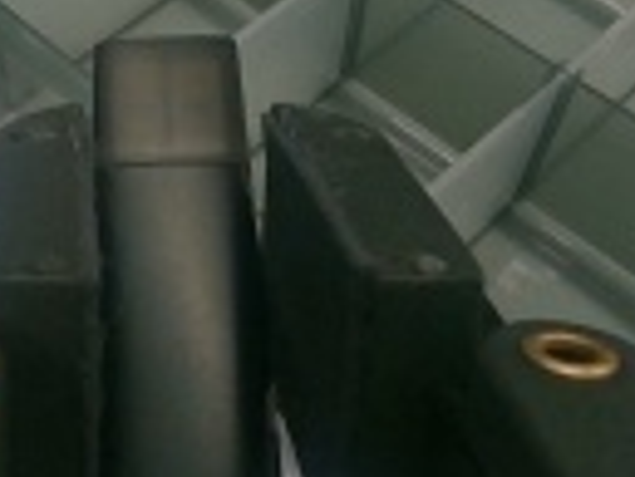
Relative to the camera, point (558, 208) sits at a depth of 23.6 cm.
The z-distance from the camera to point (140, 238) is 9.9 cm.
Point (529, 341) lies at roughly 8.0 cm from the camera.
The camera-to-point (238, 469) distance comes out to 9.2 cm.
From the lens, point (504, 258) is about 23.4 cm away.
